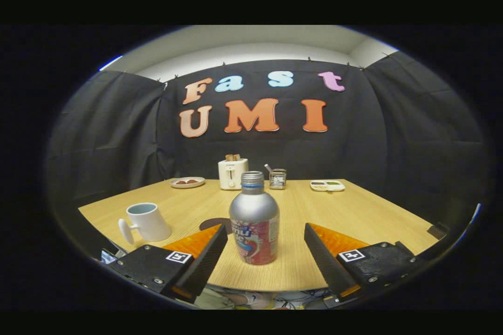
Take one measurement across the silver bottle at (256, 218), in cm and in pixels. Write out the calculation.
Actual span ≈ 6.8 cm
Edge pixels: (229, 218), (279, 218)
Span in pixels = 279 - 229 = 50 px
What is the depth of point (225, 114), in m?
0.966
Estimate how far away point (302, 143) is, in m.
0.910
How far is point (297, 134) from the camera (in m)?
0.909
